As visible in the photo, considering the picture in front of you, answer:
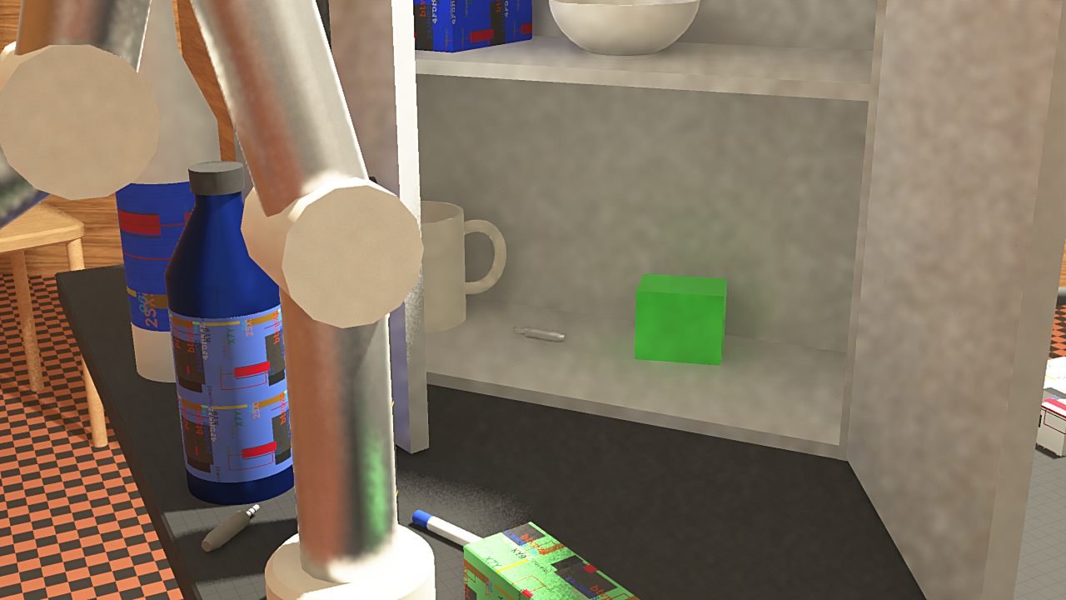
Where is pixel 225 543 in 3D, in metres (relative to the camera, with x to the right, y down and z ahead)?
(-0.170, 0.135, 0.645)

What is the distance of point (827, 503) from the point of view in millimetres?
685

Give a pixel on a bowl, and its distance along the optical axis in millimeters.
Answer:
(624, 24), 765 millimeters

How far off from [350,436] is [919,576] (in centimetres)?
30.0

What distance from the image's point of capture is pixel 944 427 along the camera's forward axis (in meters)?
0.558

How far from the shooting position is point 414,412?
737mm

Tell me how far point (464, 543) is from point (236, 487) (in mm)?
145

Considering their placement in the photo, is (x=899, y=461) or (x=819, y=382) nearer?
(x=899, y=461)

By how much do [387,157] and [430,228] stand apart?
219 millimetres

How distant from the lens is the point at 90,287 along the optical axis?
1081 millimetres

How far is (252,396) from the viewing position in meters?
0.669

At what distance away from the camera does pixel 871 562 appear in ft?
2.045

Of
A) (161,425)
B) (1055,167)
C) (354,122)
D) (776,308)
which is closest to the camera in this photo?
(1055,167)

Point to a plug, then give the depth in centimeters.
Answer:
(228,529), 64.4 centimeters

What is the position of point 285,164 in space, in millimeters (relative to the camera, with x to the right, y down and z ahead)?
(-101, -55, 475)

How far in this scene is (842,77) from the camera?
0.694 metres

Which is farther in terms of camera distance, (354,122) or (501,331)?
(501,331)

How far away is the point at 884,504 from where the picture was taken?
0.654m

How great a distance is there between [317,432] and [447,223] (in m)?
0.415
